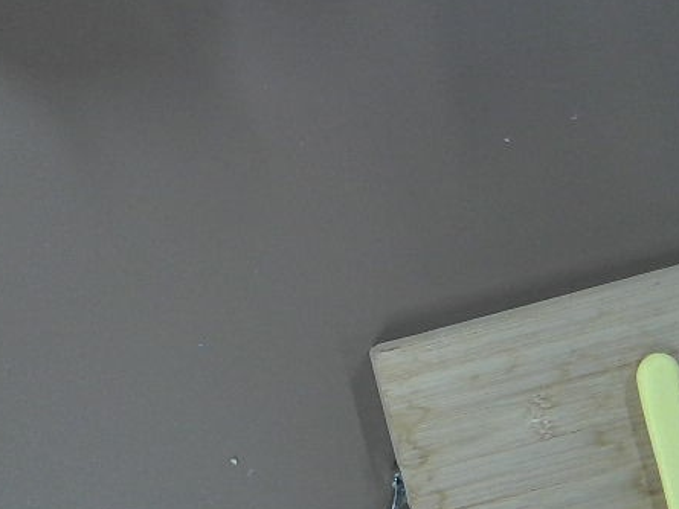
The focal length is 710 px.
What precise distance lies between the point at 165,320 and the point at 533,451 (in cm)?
19.1

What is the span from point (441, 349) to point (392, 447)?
0.189 feet

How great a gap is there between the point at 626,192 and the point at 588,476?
0.469ft

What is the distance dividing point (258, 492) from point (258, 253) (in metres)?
0.120

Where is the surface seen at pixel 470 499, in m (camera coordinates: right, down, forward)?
(0.064, 0.119, 0.343)

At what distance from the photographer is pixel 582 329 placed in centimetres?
34.7

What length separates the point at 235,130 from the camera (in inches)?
13.85

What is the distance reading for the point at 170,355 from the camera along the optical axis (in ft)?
1.146

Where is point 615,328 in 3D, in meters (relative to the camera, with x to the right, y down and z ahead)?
(0.134, 0.036, 0.348)

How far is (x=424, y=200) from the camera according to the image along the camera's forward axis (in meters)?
0.358

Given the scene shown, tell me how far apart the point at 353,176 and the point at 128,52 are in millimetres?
125

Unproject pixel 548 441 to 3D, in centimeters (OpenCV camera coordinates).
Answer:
(10.2, 9.1, 34.5)

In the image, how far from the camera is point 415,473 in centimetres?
34.2

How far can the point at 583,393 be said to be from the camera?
0.347 m

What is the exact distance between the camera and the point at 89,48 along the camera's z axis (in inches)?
13.66

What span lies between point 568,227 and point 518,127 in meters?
0.057

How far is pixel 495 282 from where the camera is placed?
1.181ft

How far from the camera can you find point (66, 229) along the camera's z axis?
0.346 metres
